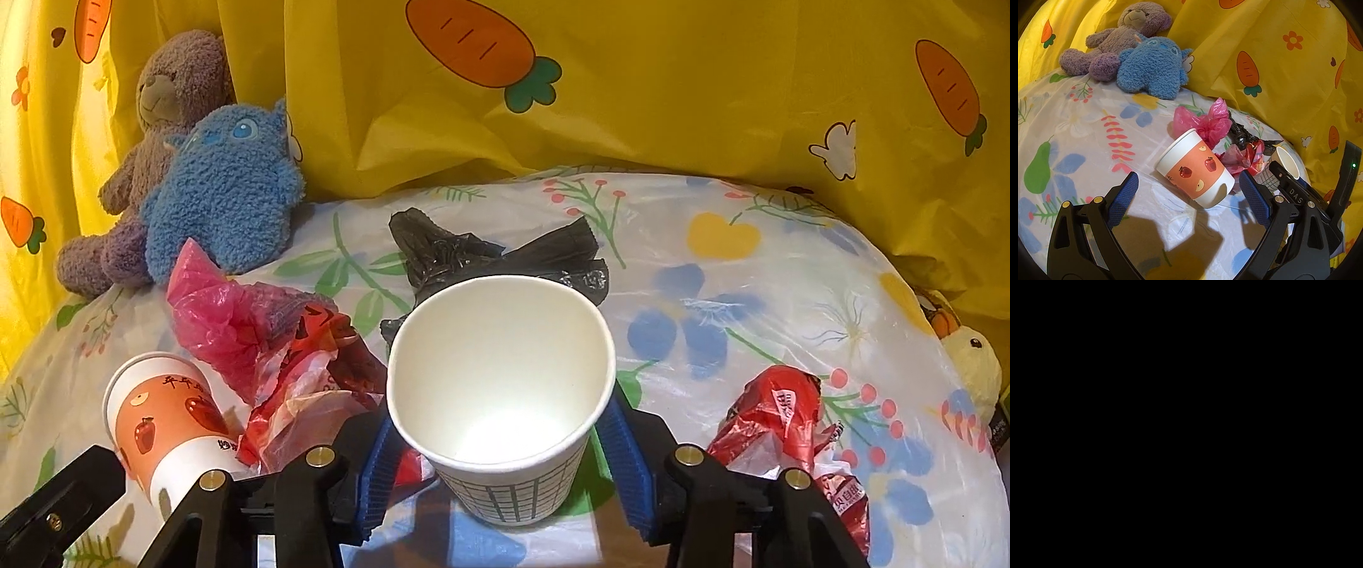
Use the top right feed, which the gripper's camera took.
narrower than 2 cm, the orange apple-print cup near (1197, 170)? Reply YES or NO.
NO.
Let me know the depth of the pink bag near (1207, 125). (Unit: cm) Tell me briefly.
About 18.6 cm from the camera.
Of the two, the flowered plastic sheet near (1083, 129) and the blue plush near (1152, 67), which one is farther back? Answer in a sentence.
I'd go with the blue plush.
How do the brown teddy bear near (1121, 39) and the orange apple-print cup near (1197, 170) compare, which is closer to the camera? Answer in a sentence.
It's the orange apple-print cup.
